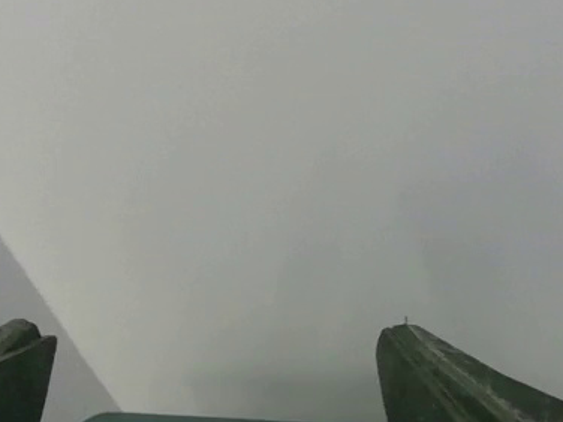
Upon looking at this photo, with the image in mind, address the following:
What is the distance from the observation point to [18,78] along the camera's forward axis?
1.180ft

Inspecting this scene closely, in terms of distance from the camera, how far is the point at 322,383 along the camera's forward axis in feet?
1.35

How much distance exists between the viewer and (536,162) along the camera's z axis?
0.876ft

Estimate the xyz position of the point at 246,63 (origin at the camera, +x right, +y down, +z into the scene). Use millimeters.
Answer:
(-16, -65, 293)

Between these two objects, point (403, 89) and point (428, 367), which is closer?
point (428, 367)

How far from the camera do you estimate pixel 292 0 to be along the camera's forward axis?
0.876 ft

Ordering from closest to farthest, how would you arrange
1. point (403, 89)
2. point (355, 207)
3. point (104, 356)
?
point (403, 89), point (355, 207), point (104, 356)

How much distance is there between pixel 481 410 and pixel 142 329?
39.9 centimetres

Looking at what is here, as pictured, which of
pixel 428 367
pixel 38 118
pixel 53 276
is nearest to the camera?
pixel 428 367

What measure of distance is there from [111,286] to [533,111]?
30.1 centimetres

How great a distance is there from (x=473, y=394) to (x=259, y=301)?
0.29 metres

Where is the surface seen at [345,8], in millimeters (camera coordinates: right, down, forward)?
(24, -78, 260)

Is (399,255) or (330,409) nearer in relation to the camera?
(399,255)

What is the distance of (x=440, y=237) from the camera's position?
1.010 feet

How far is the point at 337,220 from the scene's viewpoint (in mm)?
326

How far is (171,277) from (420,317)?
0.16m

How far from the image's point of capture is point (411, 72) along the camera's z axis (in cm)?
26.5

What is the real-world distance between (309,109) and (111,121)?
0.386 feet

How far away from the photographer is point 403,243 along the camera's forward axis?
31.8cm

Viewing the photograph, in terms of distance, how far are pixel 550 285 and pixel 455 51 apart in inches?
4.59

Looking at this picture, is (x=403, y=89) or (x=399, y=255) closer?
(x=403, y=89)

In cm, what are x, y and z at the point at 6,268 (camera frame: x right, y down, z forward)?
(-20.6, 4.3, 47.0)

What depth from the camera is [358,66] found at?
0.27m
